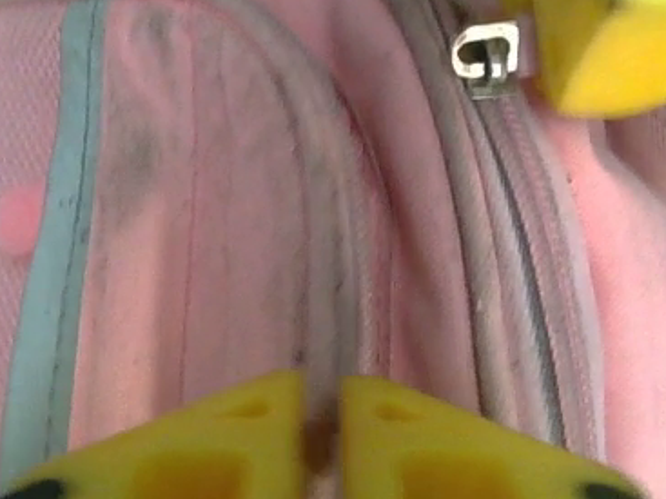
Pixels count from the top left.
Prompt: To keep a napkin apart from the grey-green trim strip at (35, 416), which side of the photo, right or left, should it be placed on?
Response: right

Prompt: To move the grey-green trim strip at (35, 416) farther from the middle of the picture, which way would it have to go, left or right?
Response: left

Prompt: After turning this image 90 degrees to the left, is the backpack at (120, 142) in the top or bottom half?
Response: bottom

